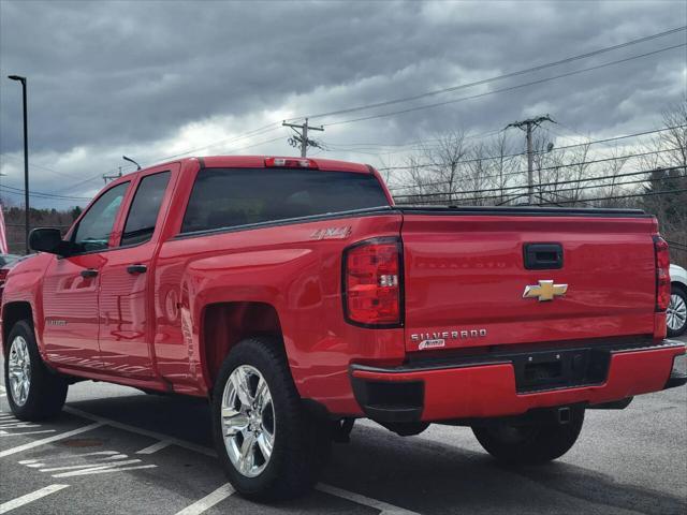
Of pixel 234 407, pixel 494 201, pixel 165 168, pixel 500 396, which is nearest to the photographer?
pixel 500 396

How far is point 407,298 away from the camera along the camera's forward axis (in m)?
3.69

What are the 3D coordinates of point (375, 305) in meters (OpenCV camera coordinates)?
(0.14, 0.21, 3.68)

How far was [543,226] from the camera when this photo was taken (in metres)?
4.16

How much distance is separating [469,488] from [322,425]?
110cm

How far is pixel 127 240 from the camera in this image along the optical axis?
5.91 metres

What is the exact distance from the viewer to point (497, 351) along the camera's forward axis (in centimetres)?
396

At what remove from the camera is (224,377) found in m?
4.59

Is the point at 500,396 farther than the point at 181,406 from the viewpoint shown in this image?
No

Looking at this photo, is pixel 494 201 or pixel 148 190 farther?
pixel 494 201

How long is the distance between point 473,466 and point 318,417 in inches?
67.5

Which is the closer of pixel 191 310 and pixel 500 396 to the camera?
pixel 500 396

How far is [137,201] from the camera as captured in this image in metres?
6.02

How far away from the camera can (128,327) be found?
220 inches

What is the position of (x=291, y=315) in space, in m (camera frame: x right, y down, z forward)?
(-0.25, 0.29, 4.07)

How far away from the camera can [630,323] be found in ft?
14.6

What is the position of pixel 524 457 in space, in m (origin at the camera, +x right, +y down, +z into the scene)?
(1.16, 1.29, 5.37)

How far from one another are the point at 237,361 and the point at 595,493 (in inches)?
83.7

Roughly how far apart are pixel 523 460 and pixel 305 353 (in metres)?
2.11

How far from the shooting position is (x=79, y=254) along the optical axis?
21.1ft

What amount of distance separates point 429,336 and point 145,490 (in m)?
2.05

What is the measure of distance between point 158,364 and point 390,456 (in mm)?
1685

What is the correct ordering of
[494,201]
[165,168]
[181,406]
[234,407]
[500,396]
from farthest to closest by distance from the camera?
[494,201] > [181,406] > [165,168] > [234,407] > [500,396]
